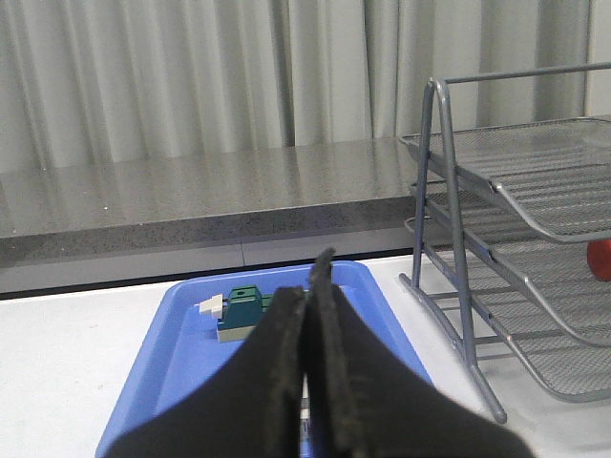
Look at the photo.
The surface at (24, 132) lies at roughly 1201 mm from the camera.
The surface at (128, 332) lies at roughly 566 mm from the camera.
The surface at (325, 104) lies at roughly 1247 mm from the camera.
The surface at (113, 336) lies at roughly 562 mm from the camera.
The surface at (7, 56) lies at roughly 1146 mm from the camera.
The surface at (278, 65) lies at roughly 1214 mm from the camera.
